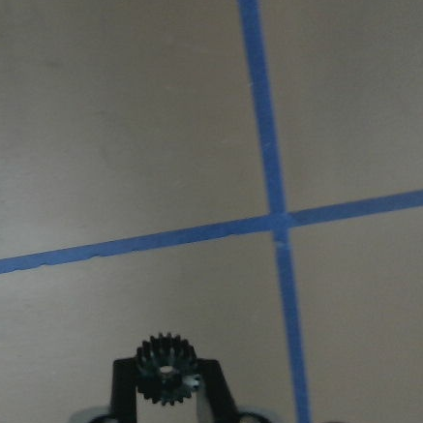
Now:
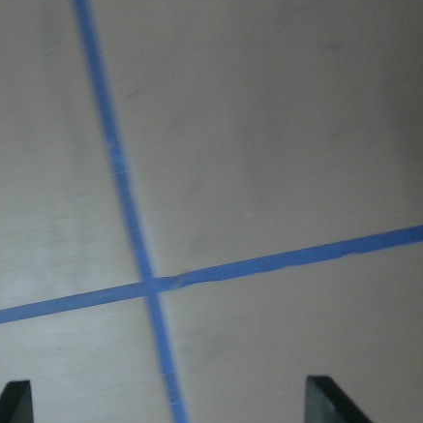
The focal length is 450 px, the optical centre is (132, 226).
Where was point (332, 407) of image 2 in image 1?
on the gripper
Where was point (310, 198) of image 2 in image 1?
[166, 186]
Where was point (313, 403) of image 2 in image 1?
on the gripper
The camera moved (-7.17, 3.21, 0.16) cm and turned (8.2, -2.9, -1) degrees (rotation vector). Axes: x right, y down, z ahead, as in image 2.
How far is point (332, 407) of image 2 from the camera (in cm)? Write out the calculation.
Match in image 1: it moves with the camera, so can't triangulate
Estimated depth ~ 12.4 cm
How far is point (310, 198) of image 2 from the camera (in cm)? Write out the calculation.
Match in image 1: (166, 186)
Lens distortion: small
Corrected for the turn = (166, 186) rotated by (-8.2, 2.9, 1) degrees = (189, 251)
Parallax in x = 189 - 310 = -121 px
Pixels from centre = 189 - 132 = 57 px
Depth = (focal length * move right - pixels from centre * move ahead) / parallax = (450 * (-7.17) - 57 * 0.16) / (-121) = (-3226.5 - 9.12) / (-121) = -3235.62 / (-121) = 26.7 cm
